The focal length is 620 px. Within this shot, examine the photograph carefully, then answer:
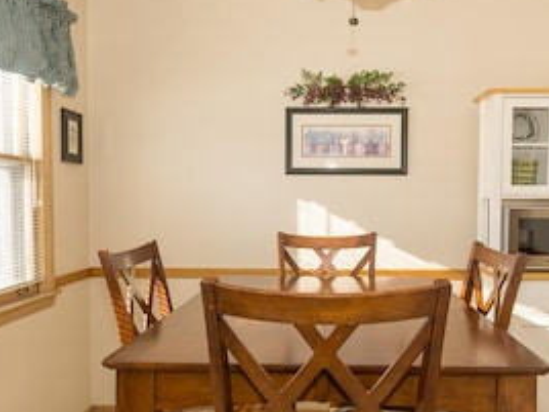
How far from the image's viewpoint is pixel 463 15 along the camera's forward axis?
359 cm

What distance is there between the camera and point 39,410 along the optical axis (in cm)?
303

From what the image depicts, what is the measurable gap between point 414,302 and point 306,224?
2.46m

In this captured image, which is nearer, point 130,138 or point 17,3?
point 17,3

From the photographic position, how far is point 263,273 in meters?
3.63

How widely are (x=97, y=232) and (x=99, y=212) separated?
12 centimetres

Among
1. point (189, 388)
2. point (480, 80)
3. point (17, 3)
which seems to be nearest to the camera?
point (189, 388)

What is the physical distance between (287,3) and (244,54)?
1.26ft

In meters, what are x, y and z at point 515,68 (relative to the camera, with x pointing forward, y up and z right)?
(3.60, 0.79, 1.39)

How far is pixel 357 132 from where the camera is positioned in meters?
3.62

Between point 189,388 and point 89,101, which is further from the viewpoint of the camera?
point 89,101

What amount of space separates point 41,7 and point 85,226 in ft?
4.10

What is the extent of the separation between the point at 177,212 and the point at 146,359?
7.48 ft

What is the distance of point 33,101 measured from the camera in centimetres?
310

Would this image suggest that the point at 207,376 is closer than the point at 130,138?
Yes

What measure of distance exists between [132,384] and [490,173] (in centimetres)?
239

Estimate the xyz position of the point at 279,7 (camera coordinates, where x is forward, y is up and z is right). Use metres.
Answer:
(3.65, 1.15, 0.03)

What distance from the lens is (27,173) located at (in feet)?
9.99

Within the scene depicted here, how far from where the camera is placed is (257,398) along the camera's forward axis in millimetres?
1459

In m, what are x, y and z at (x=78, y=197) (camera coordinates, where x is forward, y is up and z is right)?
(3.56, 0.04, -1.12)

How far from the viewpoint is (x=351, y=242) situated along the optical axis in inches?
115

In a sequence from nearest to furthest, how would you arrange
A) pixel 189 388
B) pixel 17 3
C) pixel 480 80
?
pixel 189 388 < pixel 17 3 < pixel 480 80

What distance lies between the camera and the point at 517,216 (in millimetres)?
3109
